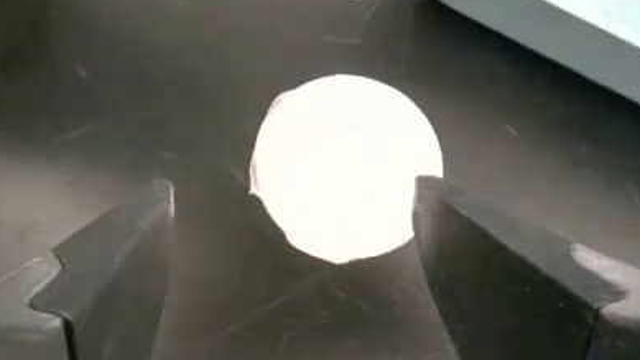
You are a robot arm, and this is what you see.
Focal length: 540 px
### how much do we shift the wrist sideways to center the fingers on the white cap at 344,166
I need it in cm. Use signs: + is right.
1.2

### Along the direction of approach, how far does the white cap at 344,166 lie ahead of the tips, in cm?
2.2

